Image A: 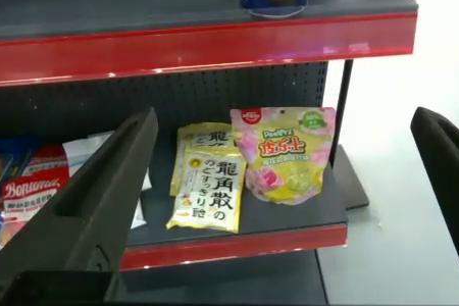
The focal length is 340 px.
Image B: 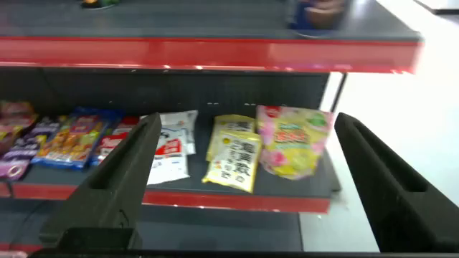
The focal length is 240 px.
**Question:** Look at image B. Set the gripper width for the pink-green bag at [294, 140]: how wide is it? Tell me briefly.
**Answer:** roughly 6.1 in

